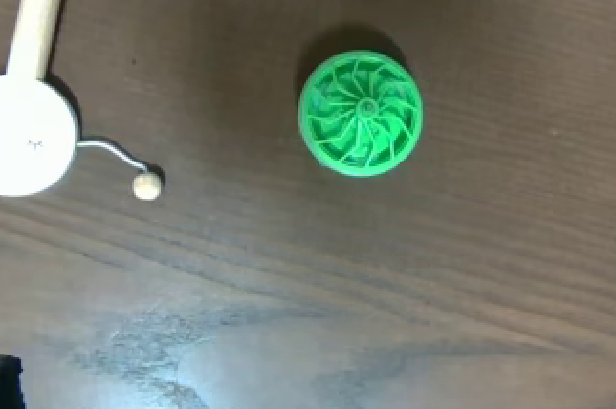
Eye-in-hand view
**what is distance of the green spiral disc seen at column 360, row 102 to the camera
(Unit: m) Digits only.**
0.252

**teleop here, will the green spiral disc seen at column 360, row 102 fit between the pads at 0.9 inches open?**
no

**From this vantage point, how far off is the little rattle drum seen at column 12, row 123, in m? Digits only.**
0.256

